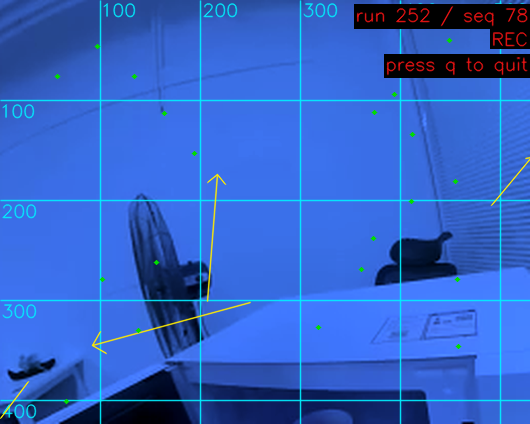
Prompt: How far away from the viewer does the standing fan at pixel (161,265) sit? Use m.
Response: 1.40 m.

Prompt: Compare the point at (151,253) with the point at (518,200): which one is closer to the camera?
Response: The point at (518,200).

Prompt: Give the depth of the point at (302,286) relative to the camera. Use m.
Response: 1.72 m.

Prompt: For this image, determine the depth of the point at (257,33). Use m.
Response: 1.95 m.

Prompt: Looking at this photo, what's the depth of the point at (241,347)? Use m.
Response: 0.34 m.

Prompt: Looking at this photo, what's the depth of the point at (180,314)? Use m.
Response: 1.40 m.

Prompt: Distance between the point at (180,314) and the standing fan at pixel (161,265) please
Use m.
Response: 0.23 m.

